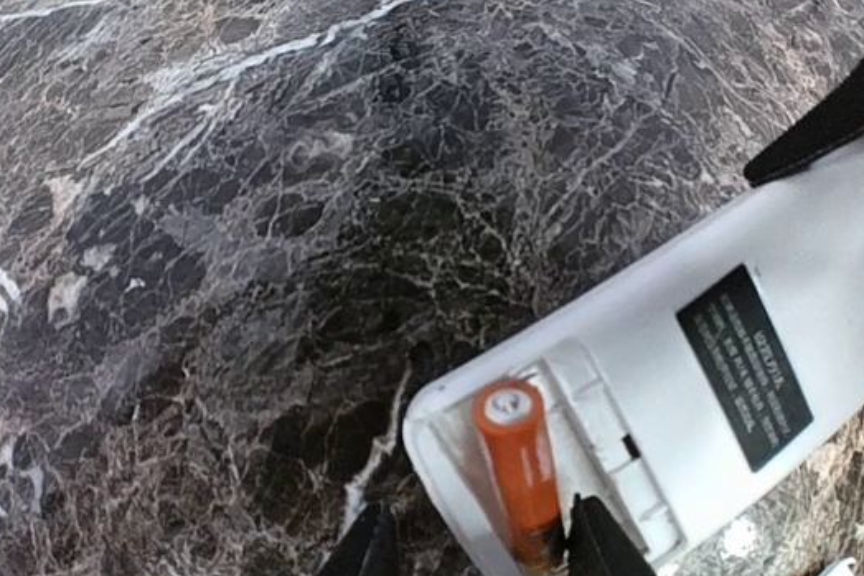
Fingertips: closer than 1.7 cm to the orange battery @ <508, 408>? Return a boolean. False
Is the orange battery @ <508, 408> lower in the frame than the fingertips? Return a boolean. False
